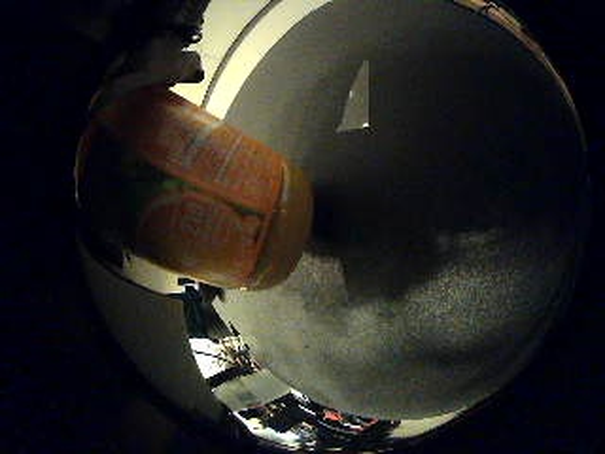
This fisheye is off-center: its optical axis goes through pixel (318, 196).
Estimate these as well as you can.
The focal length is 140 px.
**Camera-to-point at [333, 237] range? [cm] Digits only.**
7.9

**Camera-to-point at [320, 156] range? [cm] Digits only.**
9.5

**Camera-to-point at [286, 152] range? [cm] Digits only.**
12.1

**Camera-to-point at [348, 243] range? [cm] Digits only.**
7.3

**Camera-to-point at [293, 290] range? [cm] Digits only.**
9.4

